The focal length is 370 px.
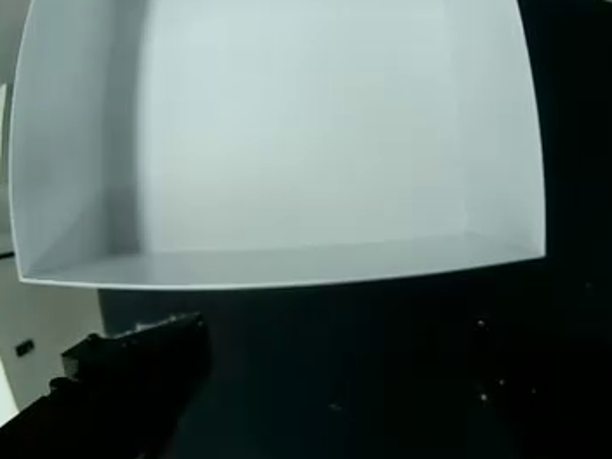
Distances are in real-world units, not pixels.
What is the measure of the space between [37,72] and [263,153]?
229mm

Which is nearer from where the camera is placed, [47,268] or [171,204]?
[47,268]

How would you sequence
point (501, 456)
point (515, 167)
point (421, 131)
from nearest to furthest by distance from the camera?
point (515, 167) < point (421, 131) < point (501, 456)

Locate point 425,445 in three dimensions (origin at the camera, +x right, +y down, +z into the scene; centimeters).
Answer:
(13.2, 25.9, 36.4)

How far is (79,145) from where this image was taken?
11.94 inches

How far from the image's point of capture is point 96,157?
333 millimetres

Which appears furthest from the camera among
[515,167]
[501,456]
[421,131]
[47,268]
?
[501,456]

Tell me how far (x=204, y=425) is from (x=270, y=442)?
0.079 metres

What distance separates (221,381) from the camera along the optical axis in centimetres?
36.9

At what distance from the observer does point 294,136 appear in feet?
1.102

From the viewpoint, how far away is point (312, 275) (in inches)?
9.49

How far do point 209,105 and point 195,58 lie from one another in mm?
55

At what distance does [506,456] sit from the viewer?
360 millimetres

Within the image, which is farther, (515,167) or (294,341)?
(294,341)

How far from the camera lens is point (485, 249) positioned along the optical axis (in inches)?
10.02

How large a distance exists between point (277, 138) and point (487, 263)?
21.7 cm

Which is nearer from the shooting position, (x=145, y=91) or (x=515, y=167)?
(x=515, y=167)

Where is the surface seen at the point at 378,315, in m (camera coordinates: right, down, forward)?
(0.069, 0.085, 0.350)

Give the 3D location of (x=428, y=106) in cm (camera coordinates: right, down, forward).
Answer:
(11.7, -11.7, 32.5)

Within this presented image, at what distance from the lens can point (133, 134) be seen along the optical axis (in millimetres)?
346

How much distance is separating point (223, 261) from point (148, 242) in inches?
4.34

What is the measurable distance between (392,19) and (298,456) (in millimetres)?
489

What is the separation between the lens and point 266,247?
0.349 meters
